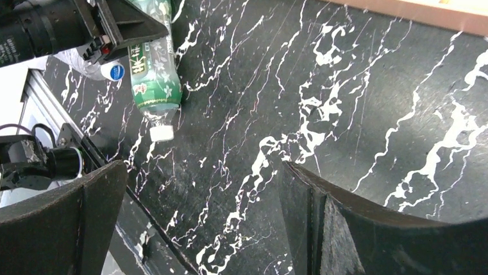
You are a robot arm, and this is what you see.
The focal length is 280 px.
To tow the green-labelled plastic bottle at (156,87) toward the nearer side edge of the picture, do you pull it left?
yes
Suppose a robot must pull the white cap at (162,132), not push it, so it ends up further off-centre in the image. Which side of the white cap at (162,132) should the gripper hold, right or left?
left
